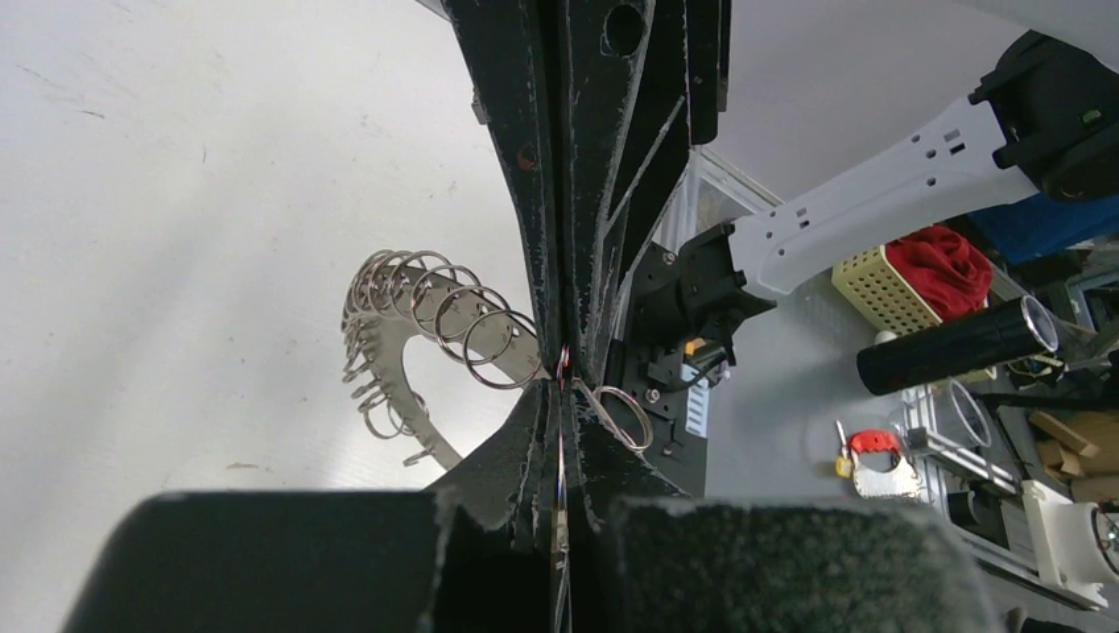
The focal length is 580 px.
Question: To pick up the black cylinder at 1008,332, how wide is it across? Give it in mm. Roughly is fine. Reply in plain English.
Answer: Looks like 65 millimetres.

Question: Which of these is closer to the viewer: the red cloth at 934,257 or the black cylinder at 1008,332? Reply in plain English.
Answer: The black cylinder is in front.

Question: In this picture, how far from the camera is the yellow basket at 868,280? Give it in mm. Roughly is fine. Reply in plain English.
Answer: 792 millimetres or so.

